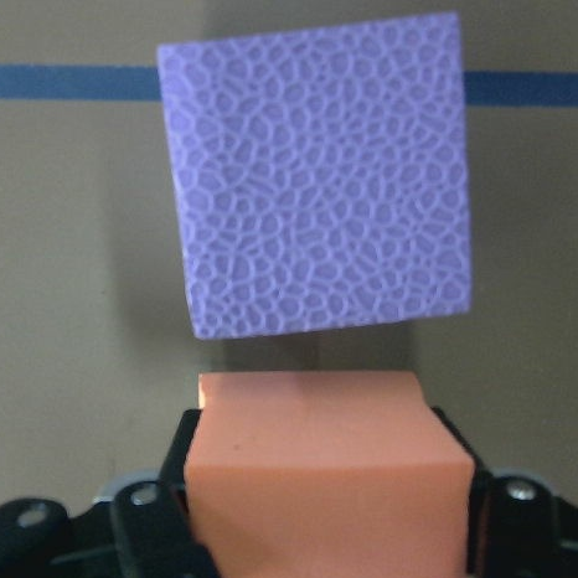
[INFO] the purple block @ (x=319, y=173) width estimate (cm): 5.8
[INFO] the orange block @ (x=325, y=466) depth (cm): 11.1
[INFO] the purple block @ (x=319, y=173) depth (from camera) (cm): 11.4
